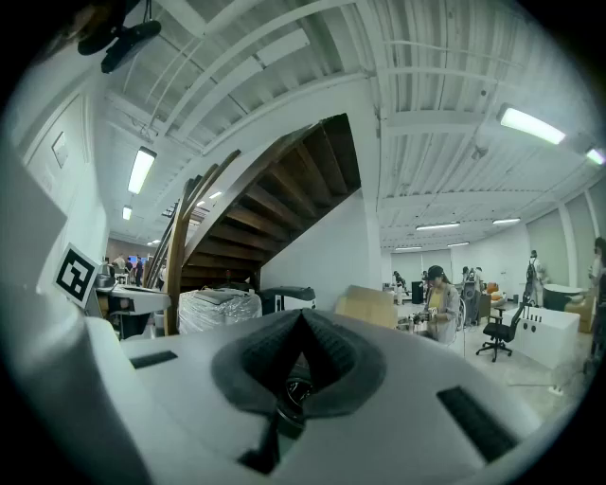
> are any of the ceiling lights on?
Yes, several ceiling lights are lit.
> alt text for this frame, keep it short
Fisheye view of a busy open workspace
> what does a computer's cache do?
It keeps frequently used data somewhere quick to reach so it doesn't have to be fetched again.
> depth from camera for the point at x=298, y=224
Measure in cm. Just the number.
196
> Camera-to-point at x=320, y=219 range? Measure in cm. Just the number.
208
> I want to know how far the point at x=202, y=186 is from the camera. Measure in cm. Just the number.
132
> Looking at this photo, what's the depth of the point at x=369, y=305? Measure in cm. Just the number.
117
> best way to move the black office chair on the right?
Roll it on its casters
